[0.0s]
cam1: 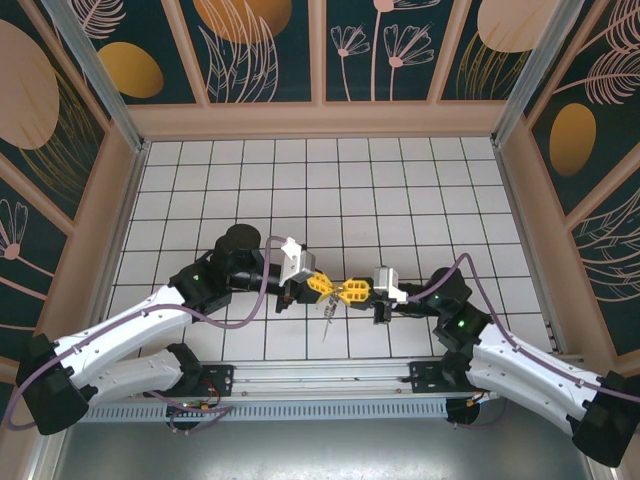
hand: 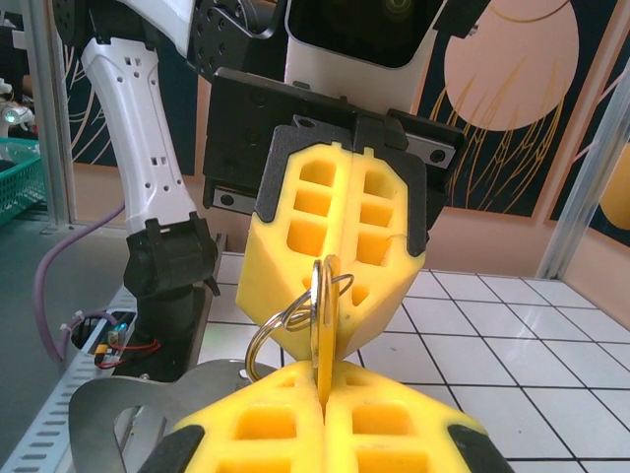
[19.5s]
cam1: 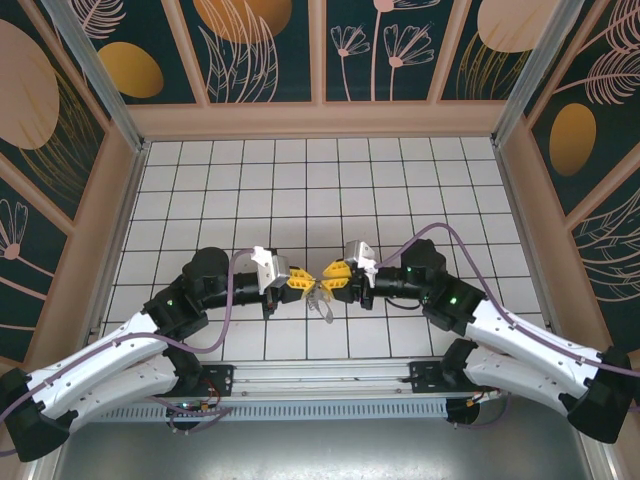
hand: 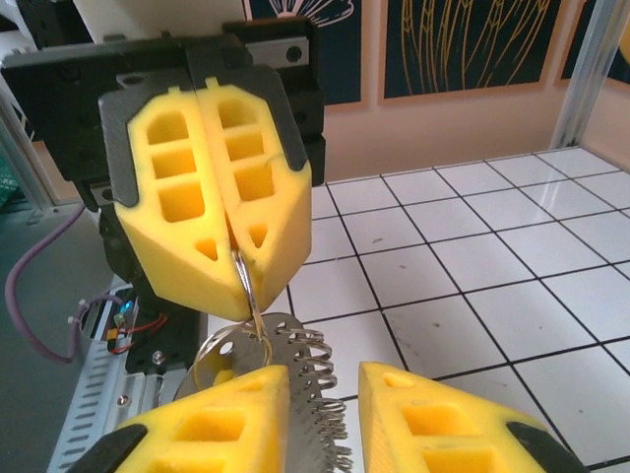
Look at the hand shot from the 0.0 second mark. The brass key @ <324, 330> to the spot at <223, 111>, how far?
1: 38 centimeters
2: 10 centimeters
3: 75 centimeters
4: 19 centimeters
2
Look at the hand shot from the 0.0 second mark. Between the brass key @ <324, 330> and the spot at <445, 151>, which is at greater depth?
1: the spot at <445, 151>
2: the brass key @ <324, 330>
1
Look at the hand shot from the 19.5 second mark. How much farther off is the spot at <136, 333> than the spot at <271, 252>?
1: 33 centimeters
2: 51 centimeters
1
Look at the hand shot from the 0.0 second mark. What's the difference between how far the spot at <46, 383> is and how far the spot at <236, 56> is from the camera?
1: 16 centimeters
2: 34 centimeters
1
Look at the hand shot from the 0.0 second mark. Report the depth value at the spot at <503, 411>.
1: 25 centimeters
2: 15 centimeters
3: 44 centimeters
3
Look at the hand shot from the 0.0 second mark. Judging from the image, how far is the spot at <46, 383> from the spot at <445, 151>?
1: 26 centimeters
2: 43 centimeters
2
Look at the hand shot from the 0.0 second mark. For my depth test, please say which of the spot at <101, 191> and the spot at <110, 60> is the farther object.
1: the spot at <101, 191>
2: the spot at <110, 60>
1
